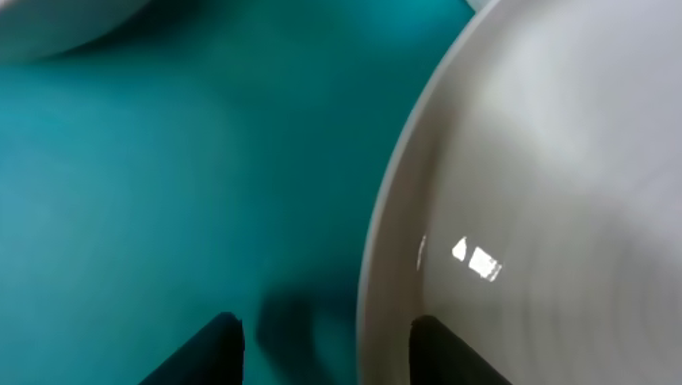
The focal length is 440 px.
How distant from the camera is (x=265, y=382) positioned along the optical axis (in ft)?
0.351

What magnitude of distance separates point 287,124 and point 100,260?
55mm

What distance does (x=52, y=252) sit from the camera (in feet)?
0.332

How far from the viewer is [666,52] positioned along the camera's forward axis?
0.098 m

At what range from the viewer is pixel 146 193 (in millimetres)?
101

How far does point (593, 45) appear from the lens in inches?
3.81

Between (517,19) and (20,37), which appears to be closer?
(20,37)

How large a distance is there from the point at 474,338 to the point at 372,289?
0.028 m

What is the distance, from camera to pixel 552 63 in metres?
0.098

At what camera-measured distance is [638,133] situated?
101 mm

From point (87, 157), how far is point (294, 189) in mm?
49

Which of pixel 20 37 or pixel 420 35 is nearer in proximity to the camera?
pixel 20 37

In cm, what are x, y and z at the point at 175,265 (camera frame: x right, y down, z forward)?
(-3.9, 1.7, 10.3)

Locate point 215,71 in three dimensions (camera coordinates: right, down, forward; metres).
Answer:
(-0.029, -0.028, 0.099)

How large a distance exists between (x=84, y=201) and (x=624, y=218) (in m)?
0.127

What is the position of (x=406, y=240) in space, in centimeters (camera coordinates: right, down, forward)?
(1.5, 1.1, 10.1)

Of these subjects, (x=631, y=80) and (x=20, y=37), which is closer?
(x=20, y=37)

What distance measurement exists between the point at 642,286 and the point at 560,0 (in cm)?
6.9

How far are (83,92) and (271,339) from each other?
73 mm

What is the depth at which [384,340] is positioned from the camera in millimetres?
101

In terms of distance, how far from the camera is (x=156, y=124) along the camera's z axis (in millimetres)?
99
